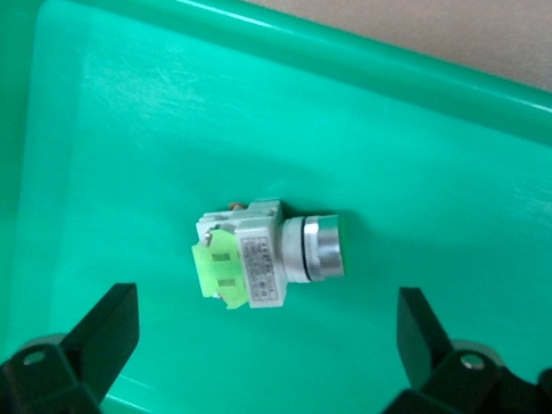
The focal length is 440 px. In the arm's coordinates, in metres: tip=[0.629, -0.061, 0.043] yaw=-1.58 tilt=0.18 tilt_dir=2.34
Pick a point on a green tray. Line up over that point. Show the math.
Green tray: pixel (126, 101)
Going straight down, the gripper lands at: (277, 286)
Error right in the image ~ -0.073 m
Error up in the image ~ 0.073 m
Image right, in the arm's axes = (cos(yaw), sin(yaw)) = (cos(-1.58), sin(-1.58)) = (-0.009, -1.000)
Image up, in the arm's axes = (-sin(yaw), cos(yaw)) = (1.000, -0.009)
Move = error right * image right + error up * image up = -0.073 * (-0.009, -1.000) + 0.073 * (1.000, -0.009) = (0.074, 0.072) m
Goal = tip + move = (0.629, -0.061) + (0.074, 0.072) = (0.703, 0.011) m
Distance to move = sqrt(0.074**2 + 0.072**2) = 0.103 m
Lined up already (within 0.02 m)? 0.103 >= 0.02, so no
